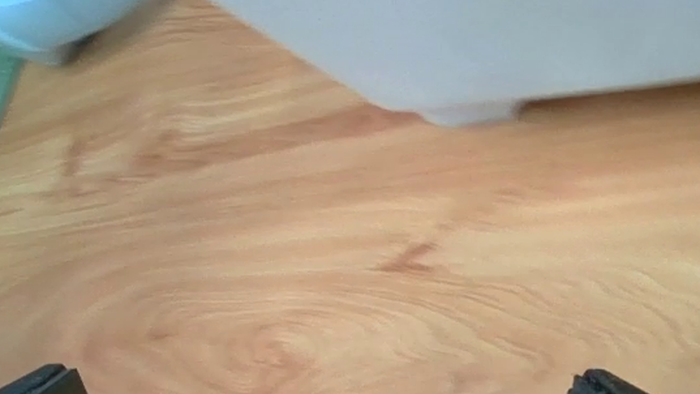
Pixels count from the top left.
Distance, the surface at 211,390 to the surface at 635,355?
Approx. 17.3 centimeters.
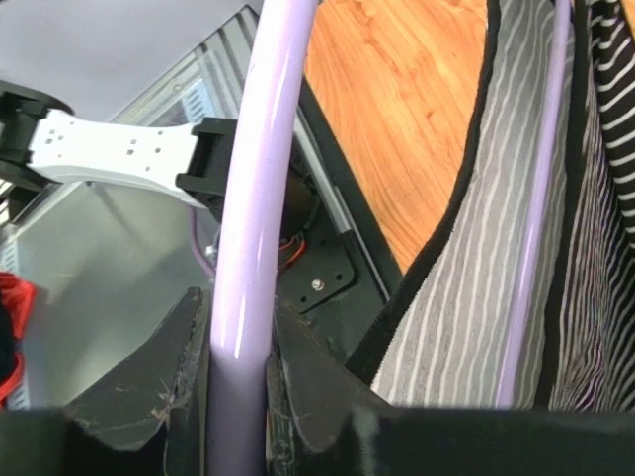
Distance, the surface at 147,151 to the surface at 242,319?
Approx. 47.2 centimeters.
